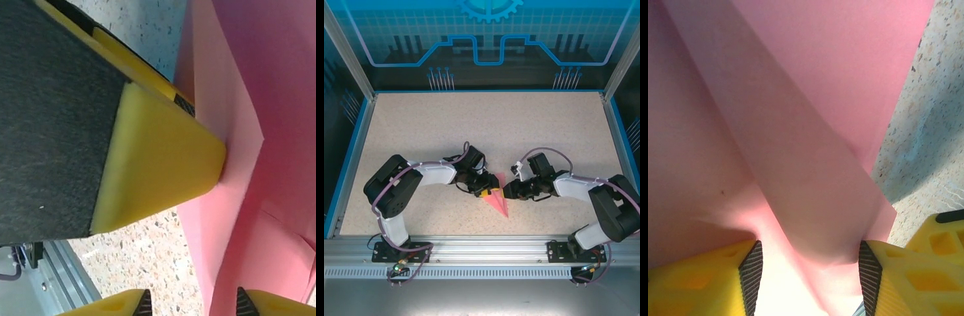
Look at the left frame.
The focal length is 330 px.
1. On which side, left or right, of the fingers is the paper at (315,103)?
Right
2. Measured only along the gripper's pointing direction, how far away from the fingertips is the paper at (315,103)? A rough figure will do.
3cm
